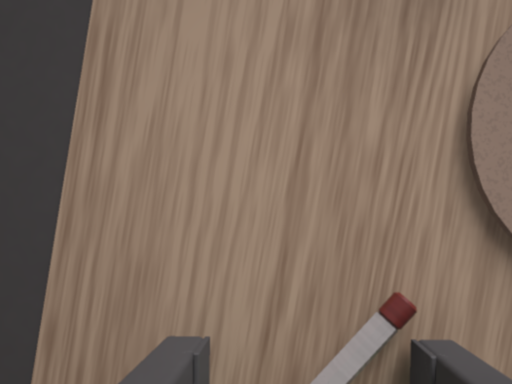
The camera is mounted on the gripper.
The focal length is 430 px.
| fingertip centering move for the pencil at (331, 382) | Right: 0.6 cm, down: 0.3 cm |
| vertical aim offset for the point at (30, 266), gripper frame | Up: 3.3 cm |
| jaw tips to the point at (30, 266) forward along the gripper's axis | 0.5 cm |
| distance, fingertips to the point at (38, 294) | 9.5 cm |
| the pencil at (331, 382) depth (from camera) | 13.7 cm |
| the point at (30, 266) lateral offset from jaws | Left: 9.5 cm |
